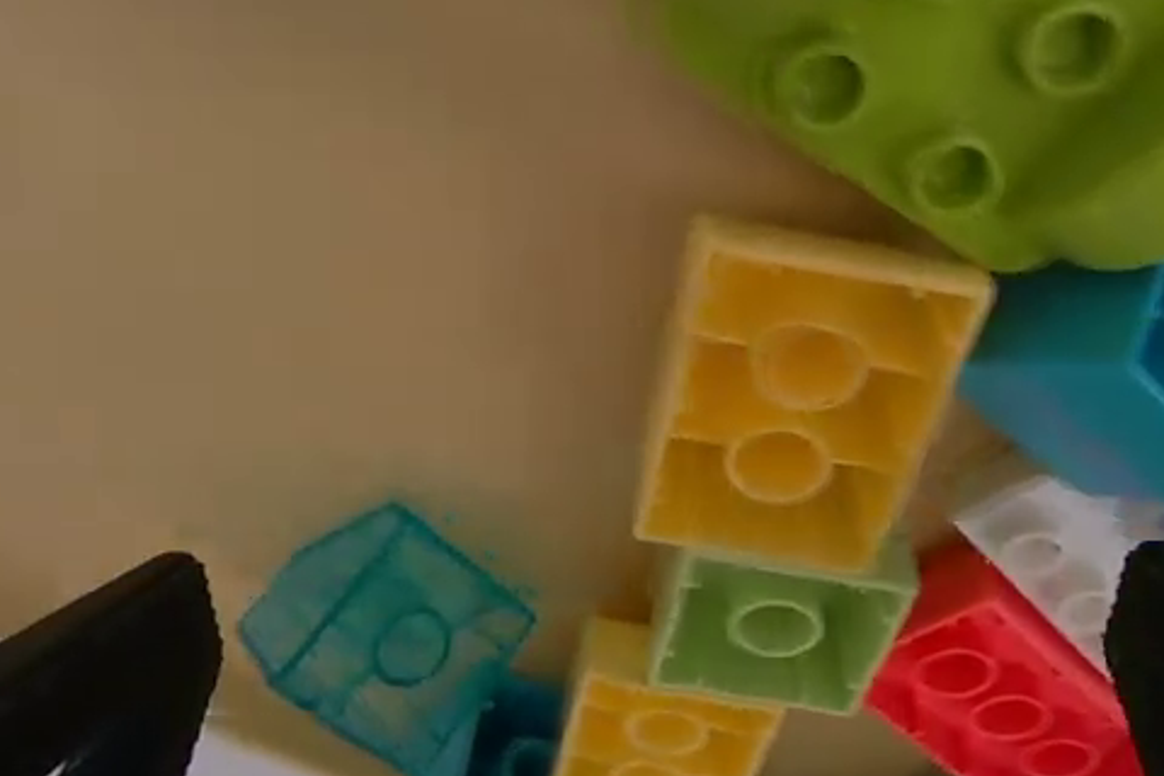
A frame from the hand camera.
Operator: the teal brick @ [389, 626] broader than 0.03 meters
Reply YES or NO.
Robot: YES
Operator: I'd like to know the distance between the small light green brick @ [779, 626] and the teal brick @ [389, 626].
Robot: 0.067 meters
